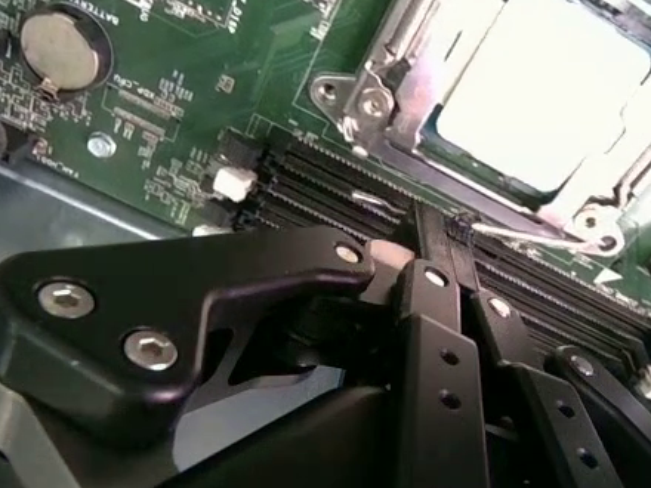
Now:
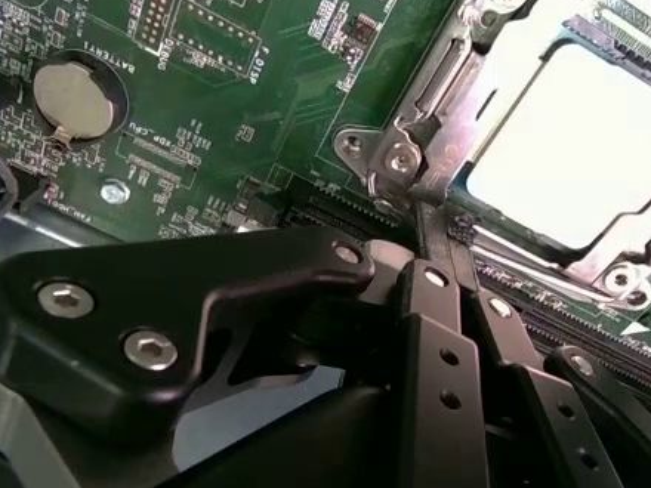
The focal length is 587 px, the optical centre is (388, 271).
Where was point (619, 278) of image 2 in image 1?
[588, 221]
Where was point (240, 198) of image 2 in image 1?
[221, 149]
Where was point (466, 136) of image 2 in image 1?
[435, 78]
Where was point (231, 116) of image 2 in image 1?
[211, 66]
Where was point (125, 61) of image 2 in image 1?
[108, 13]
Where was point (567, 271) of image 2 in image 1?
[538, 216]
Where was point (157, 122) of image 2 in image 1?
[140, 73]
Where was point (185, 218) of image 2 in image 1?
[169, 171]
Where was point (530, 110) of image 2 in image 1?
[494, 50]
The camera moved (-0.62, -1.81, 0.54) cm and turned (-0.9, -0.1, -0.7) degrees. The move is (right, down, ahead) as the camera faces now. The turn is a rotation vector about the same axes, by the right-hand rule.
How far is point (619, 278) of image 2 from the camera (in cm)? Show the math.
Same point in image 1: (588, 221)
Lens distortion: small
Corrected for the turn = (588, 221) rotated by (0.9, 0.1, 0.7) degrees = (590, 214)
Shift in y = 214 - 278 = -64 px
Pixels from centre = 214 - 271 = -57 px
Depth = (focal length × move down - pixels from centre × move ahead) / shift = (587 × (-1.81) - (-57) × 0.54) / (-64) = (-1062.47 - (-30.78)) / (-64) = -1031.69 / (-64) = 16.1 cm
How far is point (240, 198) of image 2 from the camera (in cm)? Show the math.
Same point in image 1: (221, 149)
Lens distortion: small
Corrected for the turn = (221, 149) rotated by (0.9, 0.1, 0.7) degrees = (223, 137)
Shift in y = 137 - 198 = -61 px
Pixels from centre = 137 - 271 = -134 px
Depth = (focal length × move down - pixels from centre × move ahead) / shift = (587 × (-1.81) - (-134) × 0.54) / (-61) = (-1062.47 - (-72.36)) / (-61) = -990.11 / (-61) = 16.2 cm
